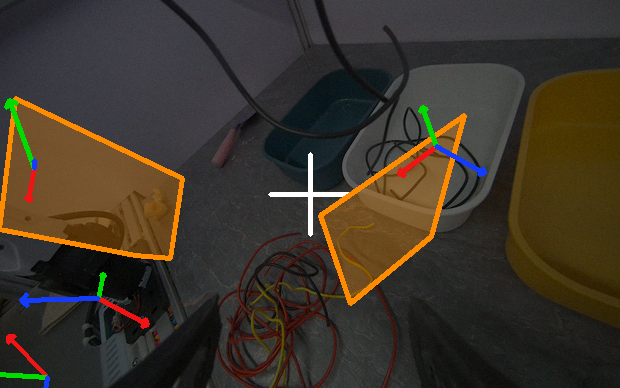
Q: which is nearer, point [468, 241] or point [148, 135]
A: Point [468, 241].
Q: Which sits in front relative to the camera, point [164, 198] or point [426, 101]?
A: It looks like point [426, 101] is nearer.
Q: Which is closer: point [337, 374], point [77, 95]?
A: The closer one is point [337, 374].
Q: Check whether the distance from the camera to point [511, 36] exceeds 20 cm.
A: Yes
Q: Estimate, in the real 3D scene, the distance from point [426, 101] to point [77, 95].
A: That's roughly 71.9 cm.
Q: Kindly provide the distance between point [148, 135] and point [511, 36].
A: That's roughly 86.0 cm.
